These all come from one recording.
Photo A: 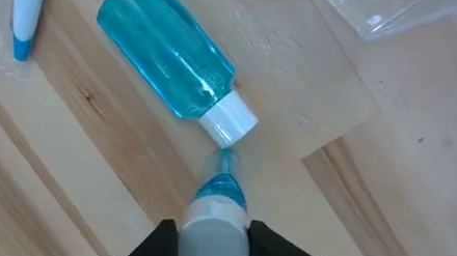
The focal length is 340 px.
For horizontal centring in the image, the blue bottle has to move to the right.
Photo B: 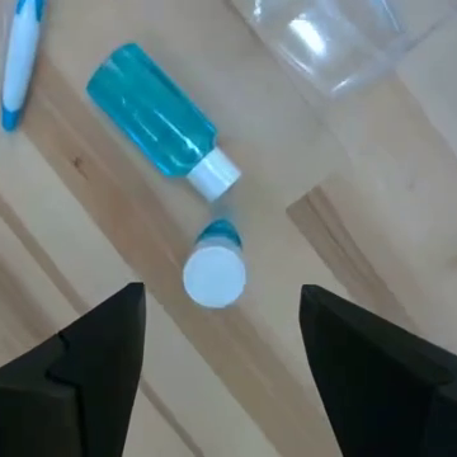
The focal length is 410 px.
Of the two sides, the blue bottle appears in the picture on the left.
